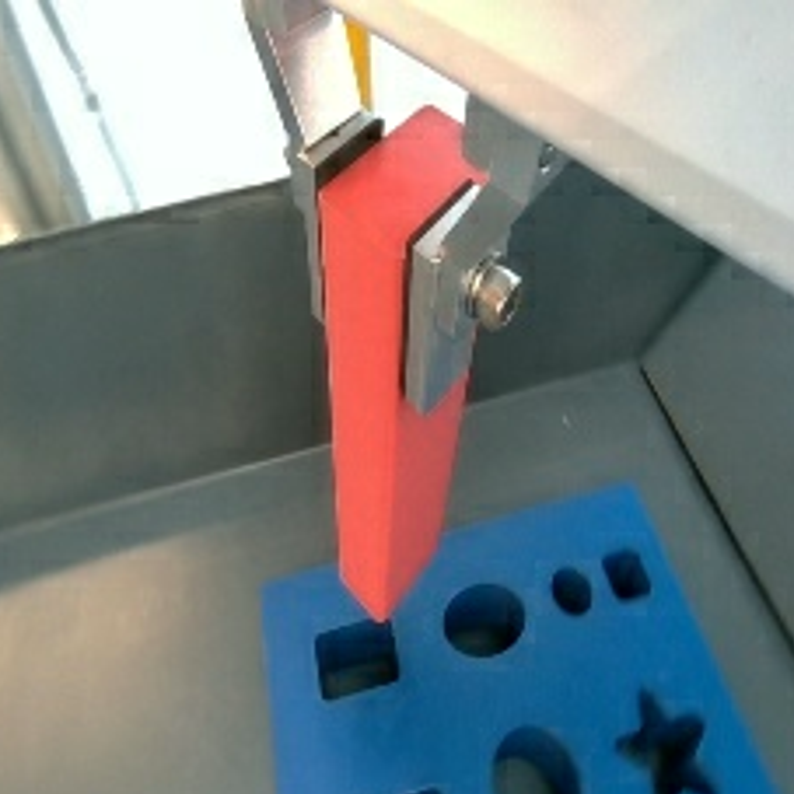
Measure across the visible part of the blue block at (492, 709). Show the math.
Actual span ≈ 22.6 cm
Endpoints: (276, 729), (725, 689)
Apparent span = √((725 − 276)² + (729 − 689)²) = 451 px
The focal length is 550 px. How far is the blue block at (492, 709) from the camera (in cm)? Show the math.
Distance from the camera = focal length × actual span ÷ apparent span = 550 × 22.6 ÷ 451 = 27.6 cm
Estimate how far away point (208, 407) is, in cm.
38.1
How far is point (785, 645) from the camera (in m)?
0.328
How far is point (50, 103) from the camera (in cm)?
32.7
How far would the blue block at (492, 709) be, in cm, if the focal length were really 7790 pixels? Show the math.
Distance from the camera = focal length × actual span ÷ apparent span = 7790 × 22.6 ÷ 451 = 390.4 cm
